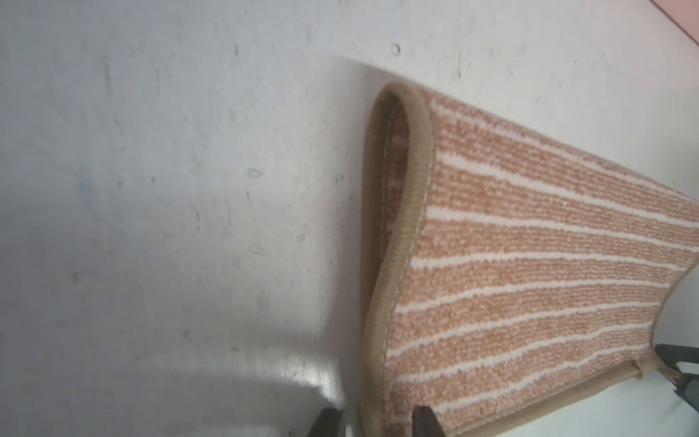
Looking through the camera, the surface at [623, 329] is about 0.19 m away.
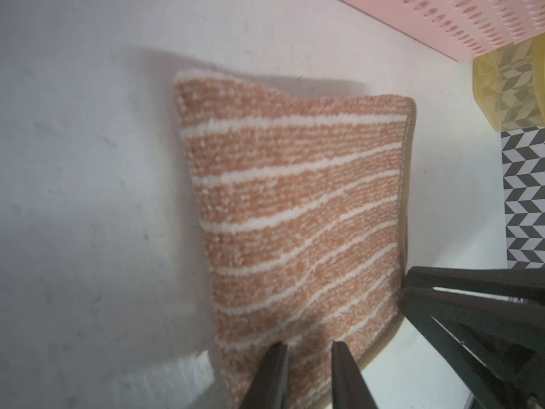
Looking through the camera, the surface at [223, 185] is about 0.07 m away.
